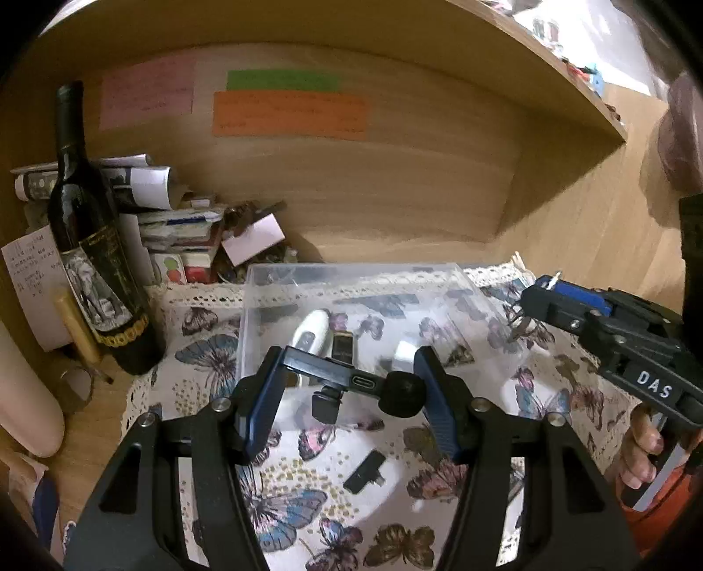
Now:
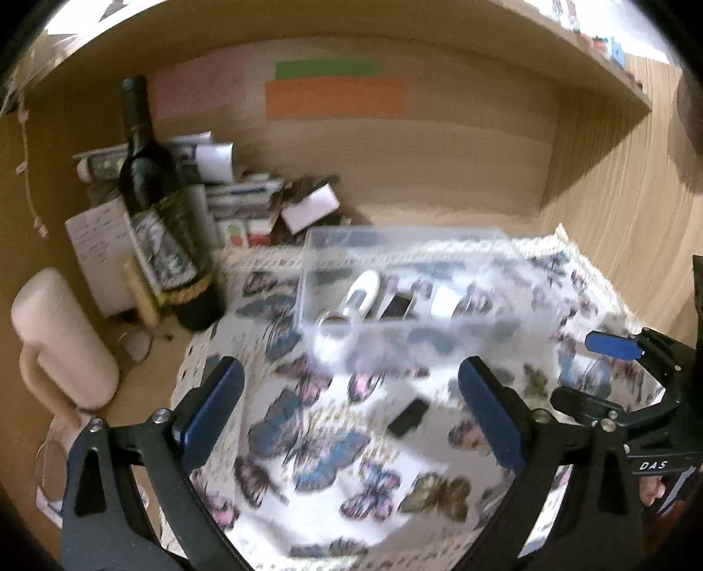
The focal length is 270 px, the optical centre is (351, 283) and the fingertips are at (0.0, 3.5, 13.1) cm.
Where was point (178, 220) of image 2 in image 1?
[108, 258]
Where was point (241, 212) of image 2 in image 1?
[178, 245]
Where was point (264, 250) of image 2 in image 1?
[203, 286]
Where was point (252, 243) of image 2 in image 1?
[190, 279]
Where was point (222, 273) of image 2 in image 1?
[160, 310]
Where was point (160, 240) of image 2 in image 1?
[90, 282]
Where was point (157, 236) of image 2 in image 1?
[86, 276]
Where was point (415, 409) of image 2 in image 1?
[371, 463]
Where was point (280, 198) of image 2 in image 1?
[221, 227]
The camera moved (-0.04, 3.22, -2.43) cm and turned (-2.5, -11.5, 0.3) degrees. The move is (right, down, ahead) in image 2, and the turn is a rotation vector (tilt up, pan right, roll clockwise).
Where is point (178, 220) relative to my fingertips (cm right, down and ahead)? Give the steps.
Same point in image 1: (108, 258)
Lens distortion: too large to triangulate
Estimated depth ≈ 21.1 cm
Right of the camera ≈ -16.3 cm
Down from the camera ≈ -6.0 cm
Offset = (right, down, depth) - fingertips = (-16.3, -6.0, 21.1) - (0.0, 3.5, 13.1) = (-16.3, -9.5, 8.0) cm
Would closing now pinch that exact spot? no
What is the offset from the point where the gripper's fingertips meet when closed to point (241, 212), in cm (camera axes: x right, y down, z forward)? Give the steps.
Same point in image 1: (178, 245)
Lens distortion: too large to triangulate
Estimated depth ≈ 28.1 cm
Right of the camera ≈ -12.5 cm
Down from the camera ≈ -8.1 cm
Offset = (right, down, depth) - fingertips = (-12.5, -8.1, 28.1) - (0.0, 3.5, 13.1) = (-12.5, -11.6, 15.0) cm
Would closing now pinch that exact spot? no
